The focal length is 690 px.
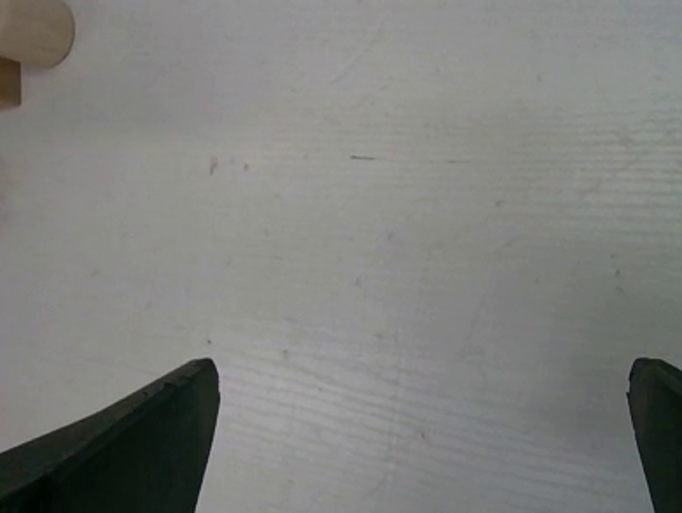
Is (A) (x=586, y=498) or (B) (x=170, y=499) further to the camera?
(A) (x=586, y=498)

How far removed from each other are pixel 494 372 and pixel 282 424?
84 mm

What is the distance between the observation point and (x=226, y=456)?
270 millimetres

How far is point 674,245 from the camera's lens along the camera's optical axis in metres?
0.197

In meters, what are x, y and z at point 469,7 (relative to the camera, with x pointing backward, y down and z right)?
(-0.229, -0.083, 0.043)

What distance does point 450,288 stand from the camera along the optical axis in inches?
9.05

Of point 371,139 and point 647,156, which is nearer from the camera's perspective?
point 647,156

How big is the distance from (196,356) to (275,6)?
136 millimetres

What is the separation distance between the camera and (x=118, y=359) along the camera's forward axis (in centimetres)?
29.5

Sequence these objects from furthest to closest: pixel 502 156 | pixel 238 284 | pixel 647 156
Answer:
pixel 238 284
pixel 502 156
pixel 647 156

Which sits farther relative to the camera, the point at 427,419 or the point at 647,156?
the point at 427,419

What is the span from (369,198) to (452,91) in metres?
0.046

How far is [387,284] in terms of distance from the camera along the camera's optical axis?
240mm

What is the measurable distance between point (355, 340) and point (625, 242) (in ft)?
0.322

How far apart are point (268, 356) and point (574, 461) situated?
0.117 metres

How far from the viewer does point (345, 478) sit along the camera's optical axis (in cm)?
24.6

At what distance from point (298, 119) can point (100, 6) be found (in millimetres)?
109

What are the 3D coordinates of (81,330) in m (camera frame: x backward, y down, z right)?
(-0.304, 0.031, -0.108)

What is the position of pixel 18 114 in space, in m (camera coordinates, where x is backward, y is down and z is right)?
(-0.323, -0.062, -0.140)

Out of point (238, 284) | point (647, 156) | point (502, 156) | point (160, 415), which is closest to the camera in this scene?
point (160, 415)

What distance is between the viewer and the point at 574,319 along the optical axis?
8.29 inches

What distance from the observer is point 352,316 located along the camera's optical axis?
0.246 m

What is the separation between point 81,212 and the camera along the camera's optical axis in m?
0.305
